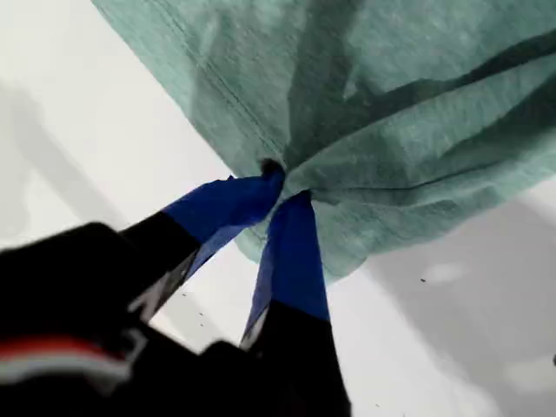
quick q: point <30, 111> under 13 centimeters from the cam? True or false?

False

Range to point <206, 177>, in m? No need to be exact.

About 0.18 meters

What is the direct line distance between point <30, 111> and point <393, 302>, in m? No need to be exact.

About 0.19 meters

